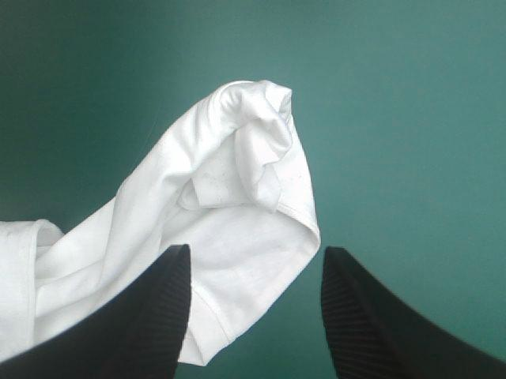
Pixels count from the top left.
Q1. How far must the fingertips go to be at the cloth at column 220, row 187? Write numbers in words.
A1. twelve centimetres

